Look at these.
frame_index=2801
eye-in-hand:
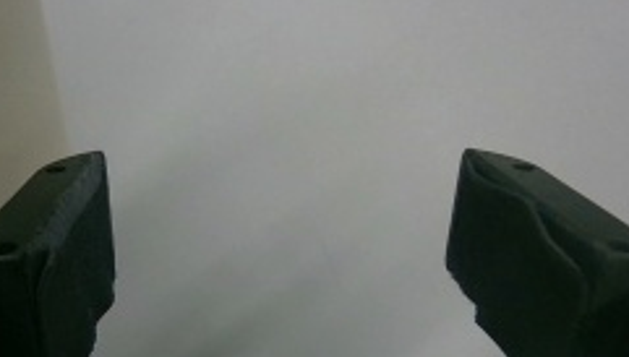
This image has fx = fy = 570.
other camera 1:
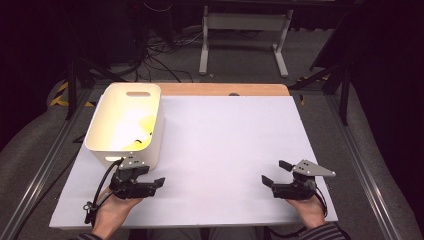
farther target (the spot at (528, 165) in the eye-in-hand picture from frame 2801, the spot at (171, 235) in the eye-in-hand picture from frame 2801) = spot at (171, 235) in the eye-in-hand picture from frame 2801
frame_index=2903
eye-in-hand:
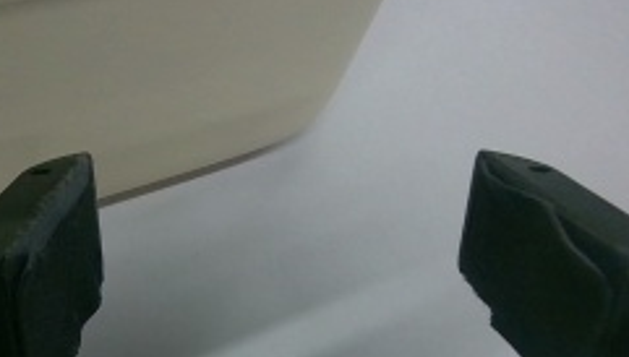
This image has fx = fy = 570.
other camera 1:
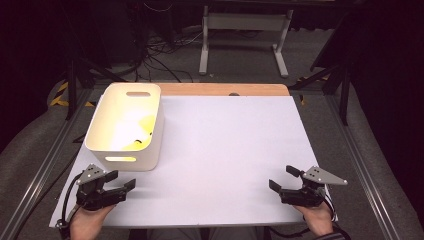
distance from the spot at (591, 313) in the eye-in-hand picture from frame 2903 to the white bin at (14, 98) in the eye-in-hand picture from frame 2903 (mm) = 101
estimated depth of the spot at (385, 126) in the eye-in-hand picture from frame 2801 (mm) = 203
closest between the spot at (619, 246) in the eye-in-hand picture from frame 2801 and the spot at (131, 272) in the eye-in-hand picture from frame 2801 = spot at (619, 246) in the eye-in-hand picture from frame 2801
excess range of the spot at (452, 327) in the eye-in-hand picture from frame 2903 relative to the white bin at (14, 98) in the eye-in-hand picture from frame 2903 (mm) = 66
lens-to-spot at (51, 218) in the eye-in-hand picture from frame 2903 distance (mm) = 79
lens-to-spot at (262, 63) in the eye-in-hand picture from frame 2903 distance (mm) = 135
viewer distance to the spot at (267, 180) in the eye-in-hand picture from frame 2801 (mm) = 181
